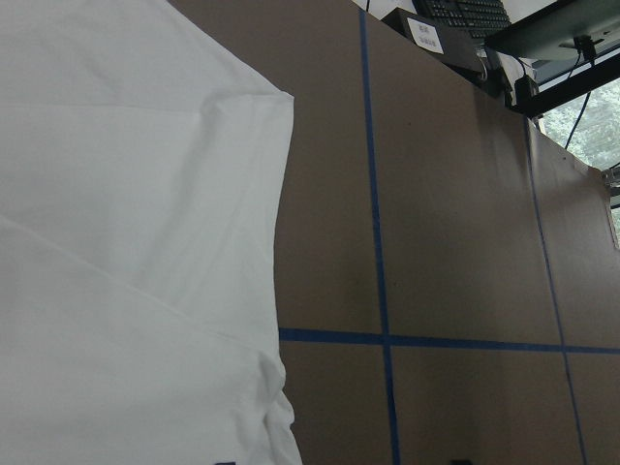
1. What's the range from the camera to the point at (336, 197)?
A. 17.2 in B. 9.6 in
A
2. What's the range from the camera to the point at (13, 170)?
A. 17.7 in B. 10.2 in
B
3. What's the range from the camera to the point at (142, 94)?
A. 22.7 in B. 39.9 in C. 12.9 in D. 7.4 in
C
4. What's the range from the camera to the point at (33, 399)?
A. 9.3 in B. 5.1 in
A
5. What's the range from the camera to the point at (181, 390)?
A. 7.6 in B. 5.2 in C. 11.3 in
C
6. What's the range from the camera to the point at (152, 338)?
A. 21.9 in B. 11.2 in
B
